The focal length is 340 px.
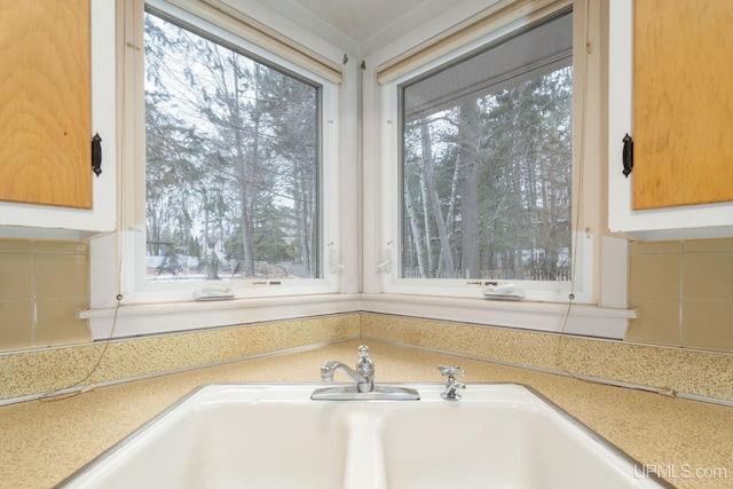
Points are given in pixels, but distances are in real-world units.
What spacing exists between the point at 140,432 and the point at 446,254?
1.17 meters

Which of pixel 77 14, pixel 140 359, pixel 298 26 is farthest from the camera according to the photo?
pixel 298 26

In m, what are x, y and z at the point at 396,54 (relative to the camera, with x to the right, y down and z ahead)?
(0.14, -0.89, 1.57)

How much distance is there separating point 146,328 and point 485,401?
1.01m

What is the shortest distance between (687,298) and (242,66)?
168 centimetres

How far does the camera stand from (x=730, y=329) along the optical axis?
2.65ft

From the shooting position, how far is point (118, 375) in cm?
97

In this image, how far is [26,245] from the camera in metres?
0.86

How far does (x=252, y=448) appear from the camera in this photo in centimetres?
86

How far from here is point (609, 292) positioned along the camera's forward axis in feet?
3.23

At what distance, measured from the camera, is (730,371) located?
80 cm

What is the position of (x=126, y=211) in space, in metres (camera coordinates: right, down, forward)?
(-0.74, -0.10, 1.04)

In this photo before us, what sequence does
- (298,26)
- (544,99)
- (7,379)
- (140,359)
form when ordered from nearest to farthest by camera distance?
(7,379)
(140,359)
(544,99)
(298,26)

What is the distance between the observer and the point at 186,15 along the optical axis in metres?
1.20

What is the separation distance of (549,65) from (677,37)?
1.94 feet

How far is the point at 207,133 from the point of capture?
1.27 metres

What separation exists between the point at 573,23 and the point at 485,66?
1.07ft

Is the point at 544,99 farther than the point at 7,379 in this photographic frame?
Yes

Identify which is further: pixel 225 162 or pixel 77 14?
pixel 225 162

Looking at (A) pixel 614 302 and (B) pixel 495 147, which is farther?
(B) pixel 495 147

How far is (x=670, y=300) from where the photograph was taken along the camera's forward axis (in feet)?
2.92

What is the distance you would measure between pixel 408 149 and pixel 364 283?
69 cm

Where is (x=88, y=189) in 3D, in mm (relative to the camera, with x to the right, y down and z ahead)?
(-585, -116, 707)
